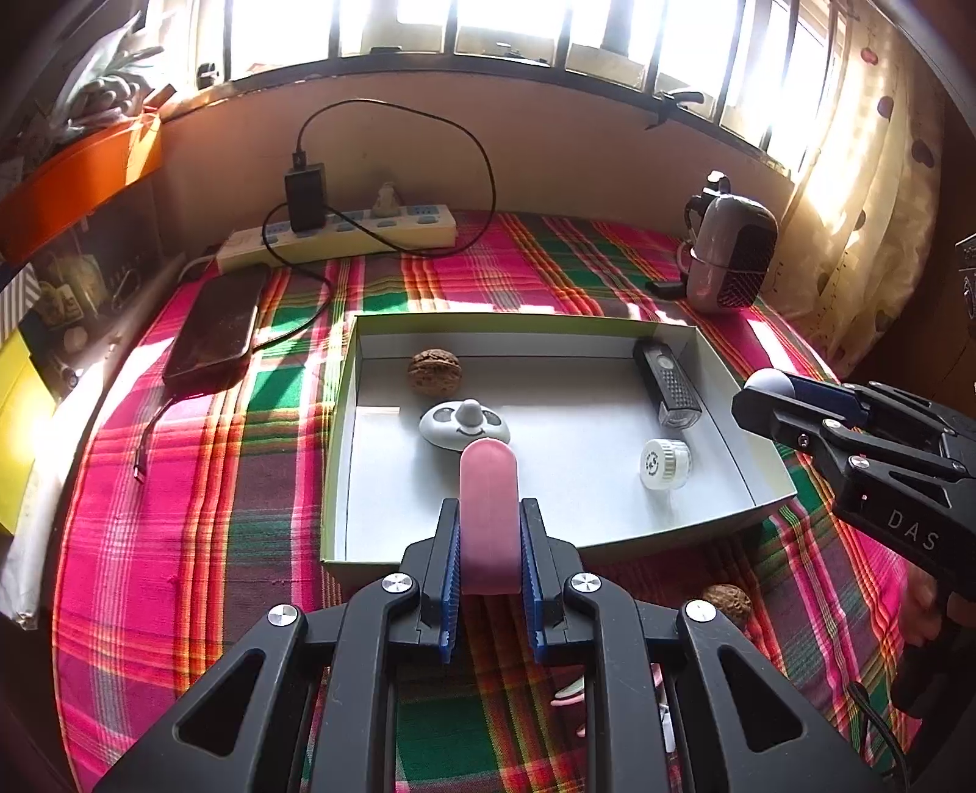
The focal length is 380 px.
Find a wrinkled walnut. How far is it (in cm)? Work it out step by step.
Pixel: (435, 373)
Edge pixels: (408, 374), (461, 374)
Size in pixels = 461 − 408 = 53 px
Real size ≈ 3.0 cm
Depth = focal length × real size ÷ size in pixels = 380 × 3.0 ÷ 53 = 21.5 cm
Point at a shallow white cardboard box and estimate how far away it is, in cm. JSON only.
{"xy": [763, 482], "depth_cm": 18.4}
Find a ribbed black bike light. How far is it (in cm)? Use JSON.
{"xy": [667, 382], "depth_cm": 22.0}
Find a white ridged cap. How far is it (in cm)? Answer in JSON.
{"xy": [665, 464], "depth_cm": 17.4}
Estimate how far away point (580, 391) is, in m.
0.236
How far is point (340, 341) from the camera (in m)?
0.245
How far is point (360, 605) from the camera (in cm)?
7.0
